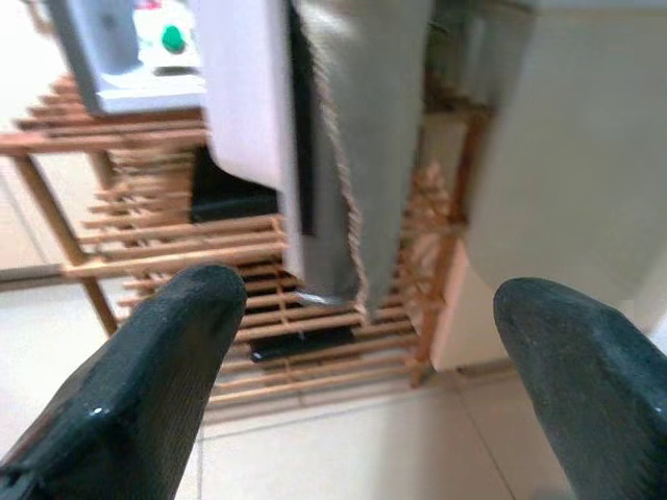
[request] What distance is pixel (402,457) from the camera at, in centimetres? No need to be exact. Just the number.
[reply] 82
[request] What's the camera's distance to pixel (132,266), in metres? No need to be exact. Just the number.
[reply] 0.57
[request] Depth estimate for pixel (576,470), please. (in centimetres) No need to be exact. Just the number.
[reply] 7
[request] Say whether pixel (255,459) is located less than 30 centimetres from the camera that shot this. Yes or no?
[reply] No.
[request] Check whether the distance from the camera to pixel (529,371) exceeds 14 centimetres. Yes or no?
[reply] No.
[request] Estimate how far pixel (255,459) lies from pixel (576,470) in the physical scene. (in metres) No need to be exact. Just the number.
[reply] 0.86
